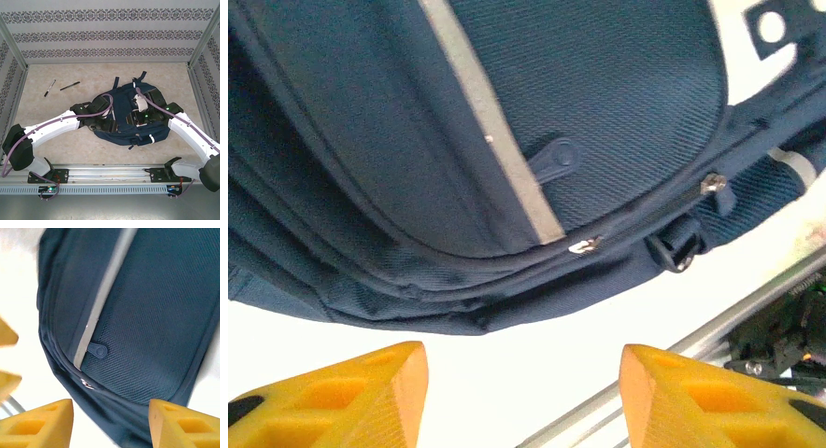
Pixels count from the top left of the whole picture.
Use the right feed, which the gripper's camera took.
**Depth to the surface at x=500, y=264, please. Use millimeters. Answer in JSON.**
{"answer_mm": 137}

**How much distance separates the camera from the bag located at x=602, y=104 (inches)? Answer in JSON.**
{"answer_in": 5.5}

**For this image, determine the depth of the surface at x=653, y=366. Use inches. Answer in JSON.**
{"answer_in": 3.0}

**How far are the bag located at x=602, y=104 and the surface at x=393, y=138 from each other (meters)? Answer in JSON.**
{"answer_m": 0.077}

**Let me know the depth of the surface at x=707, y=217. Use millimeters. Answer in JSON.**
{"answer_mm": 222}

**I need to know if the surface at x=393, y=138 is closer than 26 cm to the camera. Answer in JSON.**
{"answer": true}

